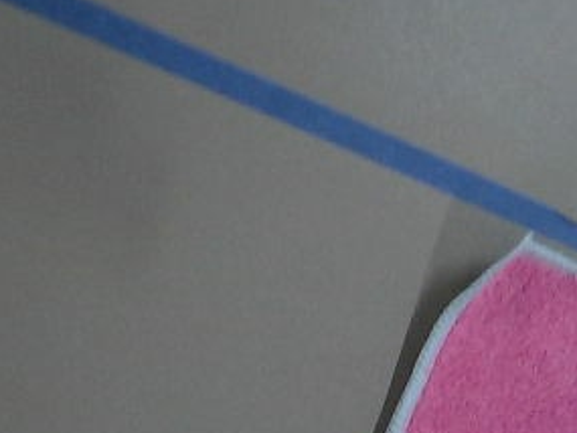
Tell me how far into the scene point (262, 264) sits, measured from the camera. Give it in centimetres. 27.9 centimetres
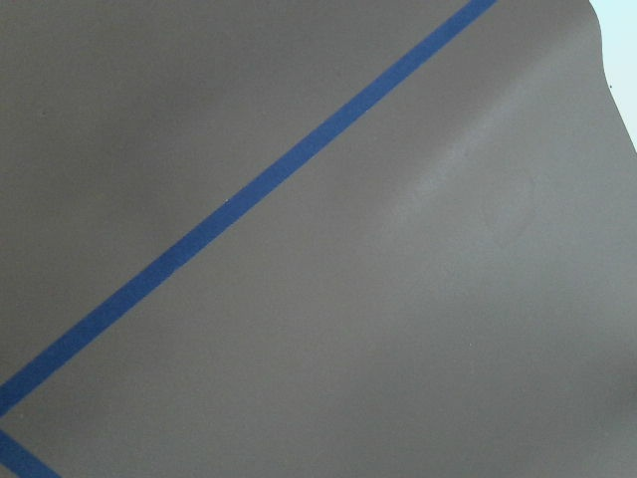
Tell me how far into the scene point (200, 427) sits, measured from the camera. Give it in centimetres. 22.9 centimetres
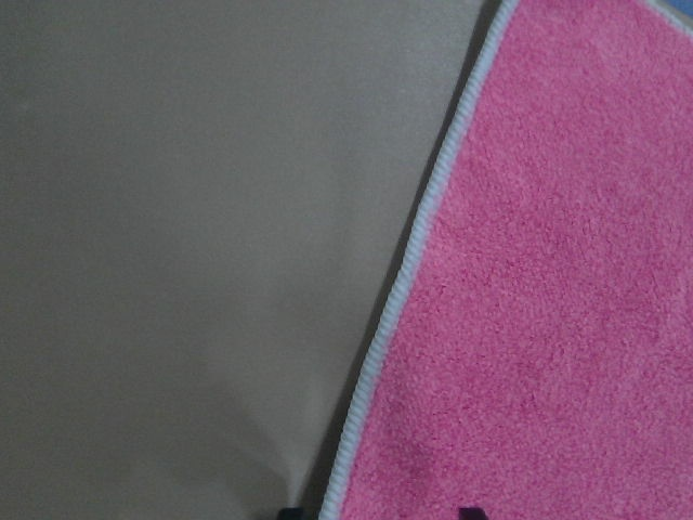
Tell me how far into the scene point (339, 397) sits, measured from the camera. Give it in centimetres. 16.5 centimetres
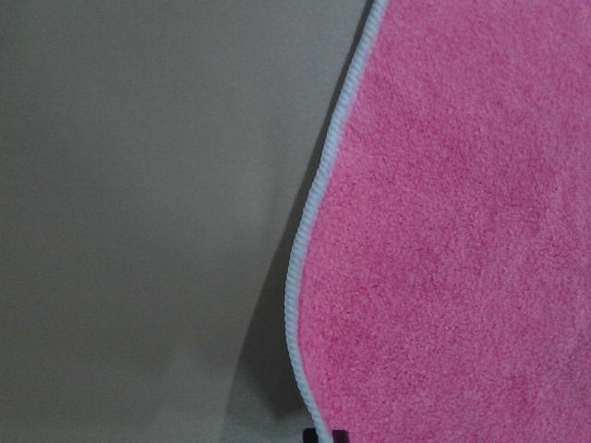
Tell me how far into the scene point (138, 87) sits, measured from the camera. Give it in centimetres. 15.1 centimetres
